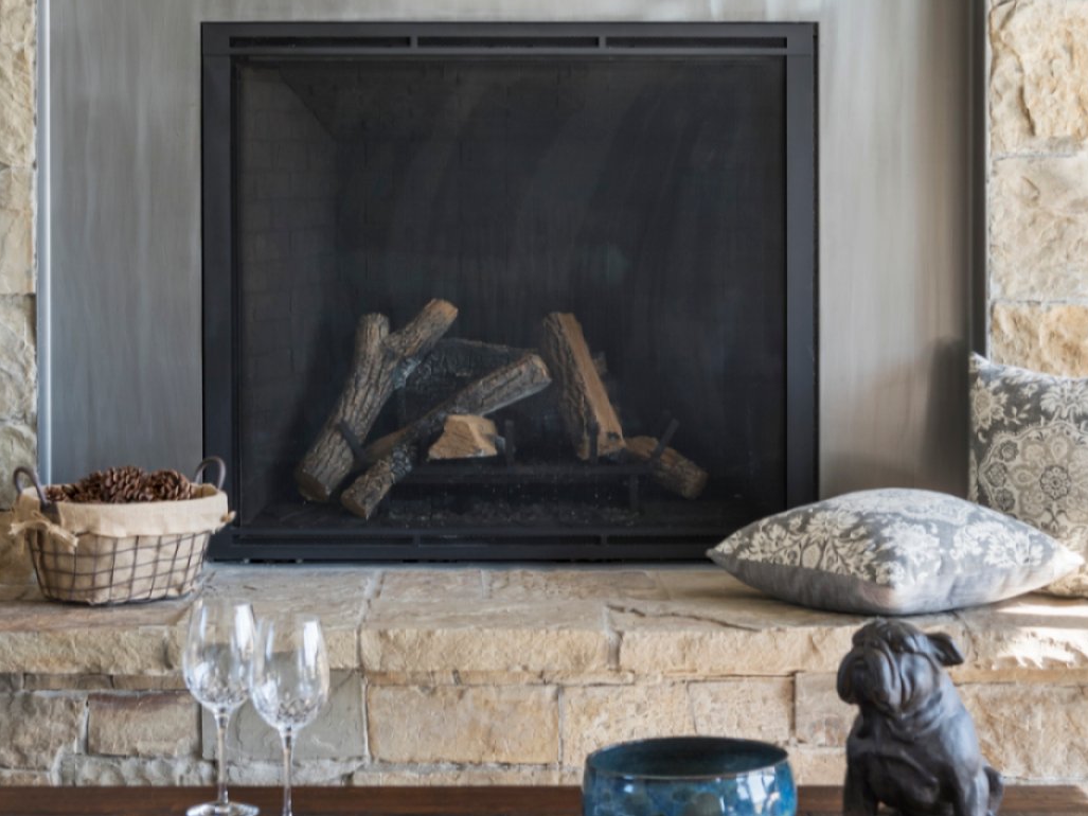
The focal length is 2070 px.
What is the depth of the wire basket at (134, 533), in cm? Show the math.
Edge pixels: (12, 530), (230, 518)
Actual size: about 32.5 cm
Size in the image = sqrt((230 - 12)^2 + (530 - 518)^2) = 218 px
Depth = focal length * actual size / size in the image = 2070 * 32.5 / 218 = 308.6 cm
